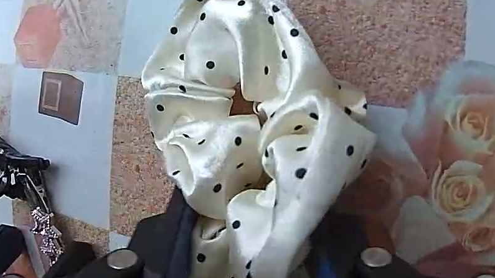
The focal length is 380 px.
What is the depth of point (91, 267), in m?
0.07
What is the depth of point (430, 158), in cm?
11.8
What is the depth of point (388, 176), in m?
0.12
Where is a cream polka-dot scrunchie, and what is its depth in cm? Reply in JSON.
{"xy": [261, 176], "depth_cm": 10.3}
